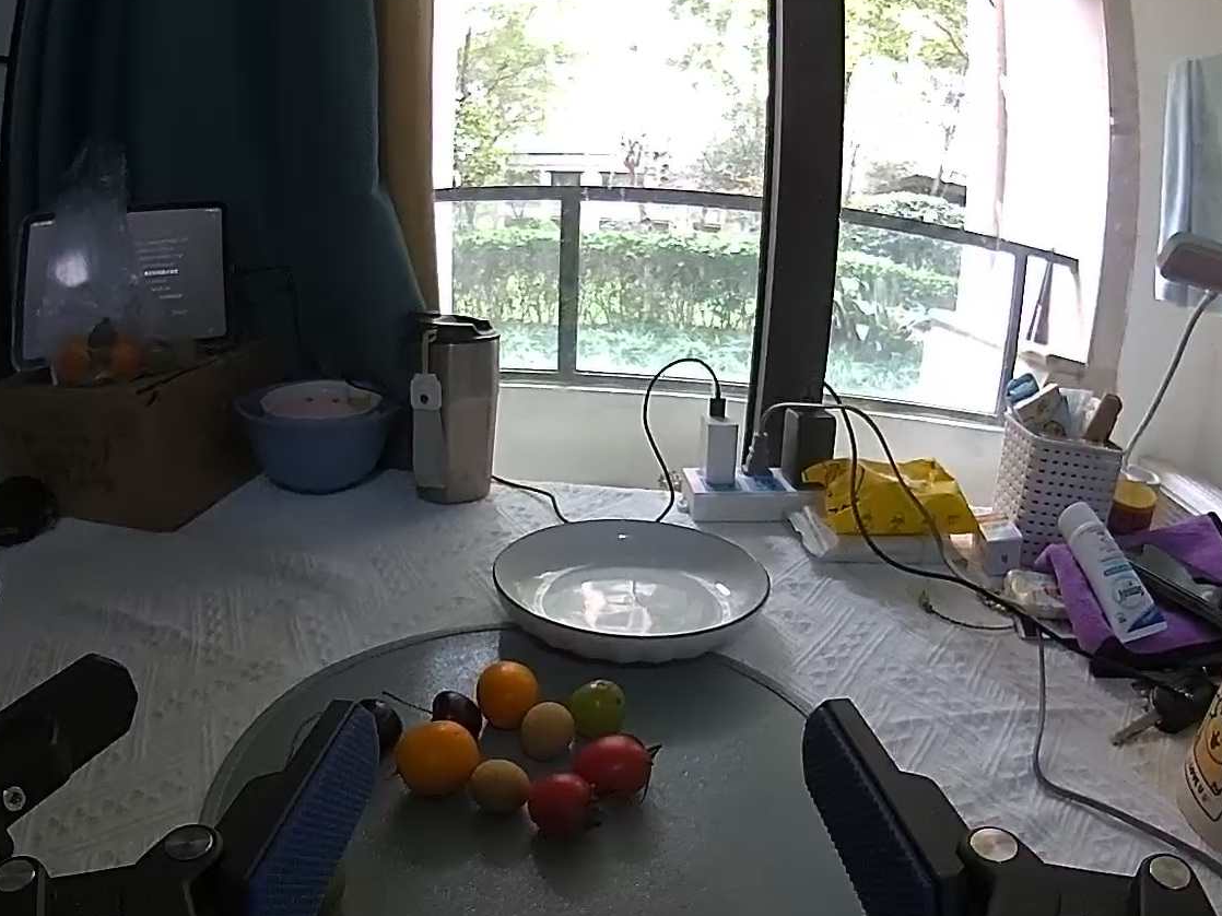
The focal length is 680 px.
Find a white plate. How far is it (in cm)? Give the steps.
Location: (620, 591)
Edge pixels: (497, 591), (768, 591)
Span in the image = 768 - 497 = 271 px
Actual span ≈ 17.2 cm
Depth = focal length * actual span / span in the image = 680 * 17.2 / 271 = 43.2 cm
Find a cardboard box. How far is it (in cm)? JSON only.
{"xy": [140, 454], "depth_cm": 47.3}
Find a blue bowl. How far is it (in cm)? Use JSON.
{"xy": [304, 454], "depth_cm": 56.7}
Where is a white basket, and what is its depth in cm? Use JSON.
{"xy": [1045, 473], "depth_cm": 46.5}
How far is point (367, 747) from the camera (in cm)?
10.9
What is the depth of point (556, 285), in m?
2.004
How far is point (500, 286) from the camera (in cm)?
203.8
